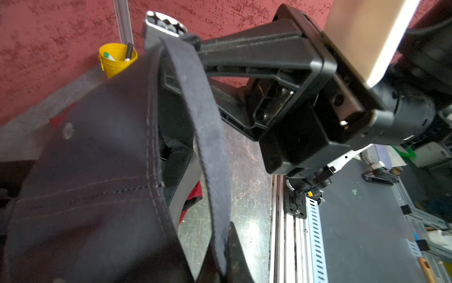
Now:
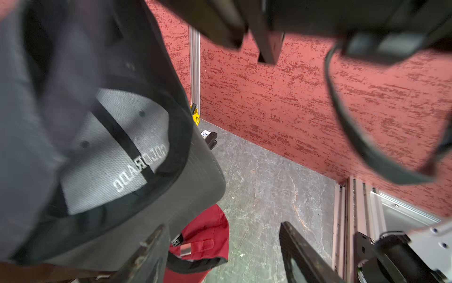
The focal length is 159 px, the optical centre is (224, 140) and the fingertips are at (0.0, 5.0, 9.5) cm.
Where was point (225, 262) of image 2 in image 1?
[200, 199]
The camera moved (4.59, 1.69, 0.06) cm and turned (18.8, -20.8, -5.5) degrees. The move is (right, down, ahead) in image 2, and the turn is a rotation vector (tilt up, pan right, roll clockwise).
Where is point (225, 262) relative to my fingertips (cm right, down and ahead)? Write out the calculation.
Same point in image 1: (200, 199)
Lens distortion: small
Corrected for the turn = (200, 199) rotated by (-18.8, 20.8, 5.5) degrees = (250, 270)
Shift in x = 250 - 225 = 25 px
Pixels from centre = 250 - 224 = 26 px
Depth = (focal length * move right - pixels from centre * move ahead) / shift = (159 * 4.59 - 26 * 0.06) / 25 = (729.81 - 1.56) / 25 = 728.25 / 25 = 29.1 cm
Right of the camera: about 0.2 cm
Down from the camera: about 20.9 cm
Offset = (right, down, depth) - fingertips = (0.2, 20.9, 29.1) - (0.0, 5.0, 9.5) = (0.2, 15.9, 19.6) cm
Would the fingertips close on that exact spot? no
